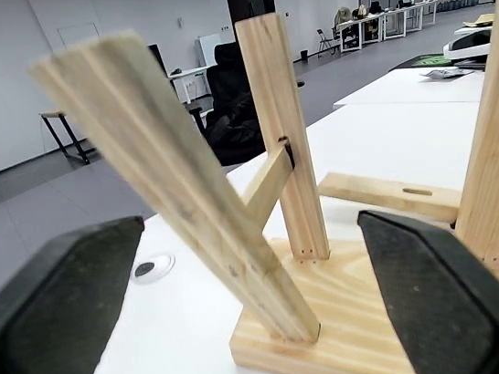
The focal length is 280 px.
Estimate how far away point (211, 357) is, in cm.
24.5
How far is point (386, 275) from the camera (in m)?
0.08
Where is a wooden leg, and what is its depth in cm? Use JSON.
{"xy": [260, 34], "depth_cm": 18.0}
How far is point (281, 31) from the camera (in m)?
0.18
